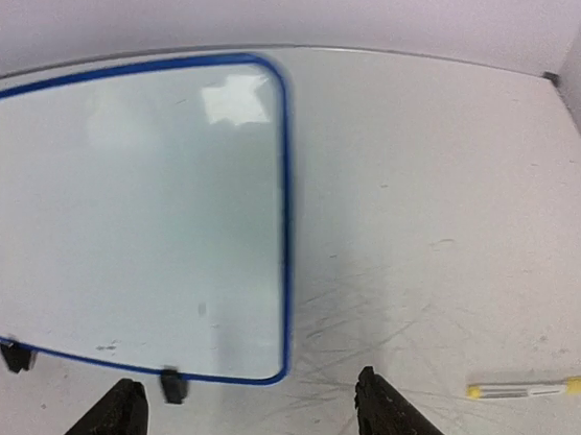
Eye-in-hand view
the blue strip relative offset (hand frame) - left 0.006 metres, up 0.084 metres and forward 0.112 metres
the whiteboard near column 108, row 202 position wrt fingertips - left 0.085 metres, up 0.005 metres and forward 0.123 metres
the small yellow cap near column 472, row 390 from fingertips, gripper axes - right 0.176 metres, down 0.136 metres and forward 0.078 metres
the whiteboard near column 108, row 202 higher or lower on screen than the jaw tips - higher
